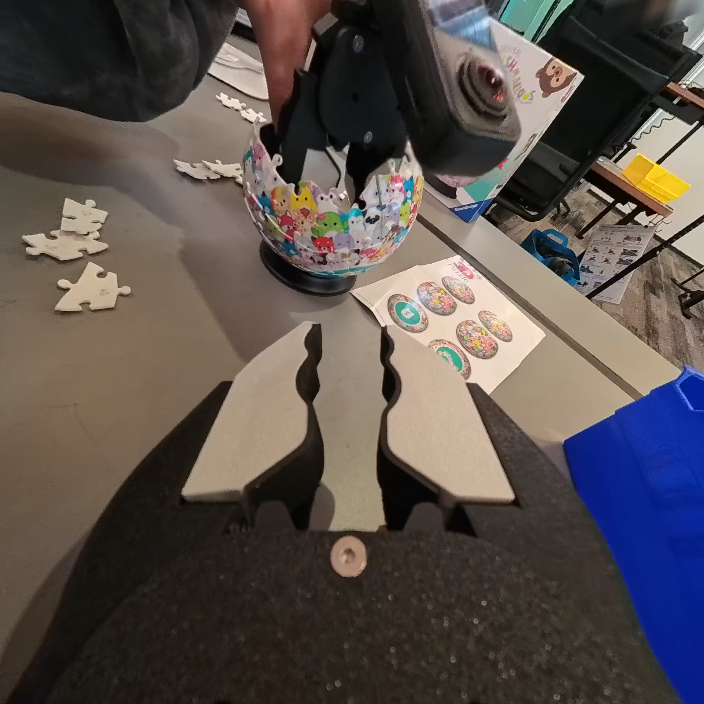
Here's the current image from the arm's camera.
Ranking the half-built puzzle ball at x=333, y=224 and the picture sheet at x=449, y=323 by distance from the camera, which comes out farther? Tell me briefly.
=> The picture sheet, I'd say.
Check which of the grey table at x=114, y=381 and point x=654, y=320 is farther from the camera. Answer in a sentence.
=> Point x=654, y=320 lies farther out.
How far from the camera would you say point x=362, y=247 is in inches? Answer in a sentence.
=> It's roughly 7.8 inches from the lens.
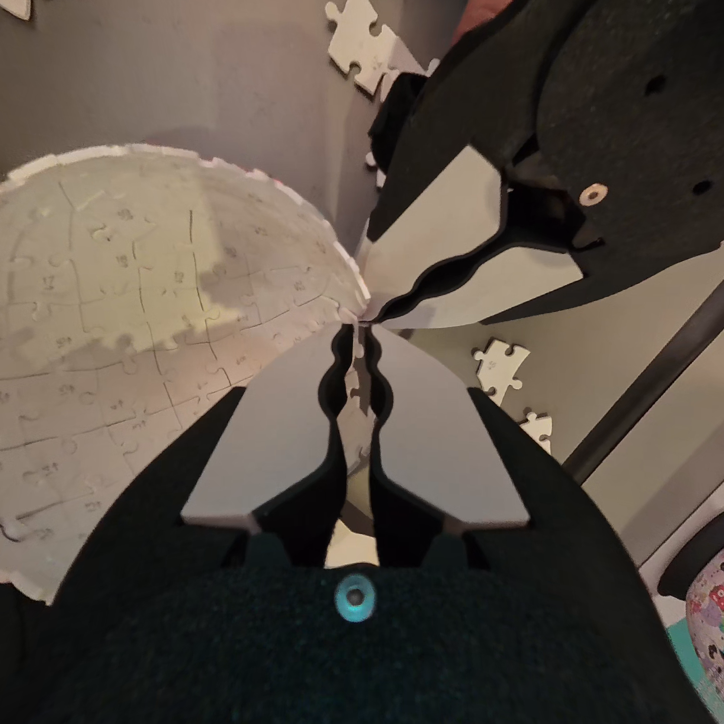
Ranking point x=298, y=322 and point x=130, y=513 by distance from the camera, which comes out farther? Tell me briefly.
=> Point x=298, y=322, I'd say.
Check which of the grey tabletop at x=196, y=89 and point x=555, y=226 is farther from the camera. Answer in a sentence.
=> The grey tabletop at x=196, y=89 lies farther out.
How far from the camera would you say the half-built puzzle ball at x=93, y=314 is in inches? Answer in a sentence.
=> It's roughly 5.3 inches from the lens.
